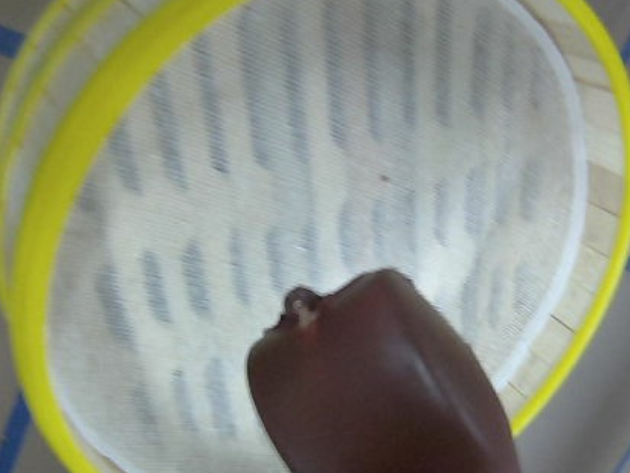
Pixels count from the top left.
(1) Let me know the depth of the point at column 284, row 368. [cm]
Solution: 13.4 cm.
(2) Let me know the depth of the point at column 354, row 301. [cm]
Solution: 13.5 cm.
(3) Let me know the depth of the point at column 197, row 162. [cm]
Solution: 22.3 cm.
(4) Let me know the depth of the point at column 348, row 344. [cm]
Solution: 13.0 cm.
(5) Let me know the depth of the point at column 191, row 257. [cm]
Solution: 23.5 cm.
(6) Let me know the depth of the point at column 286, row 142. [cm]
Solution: 23.4 cm.
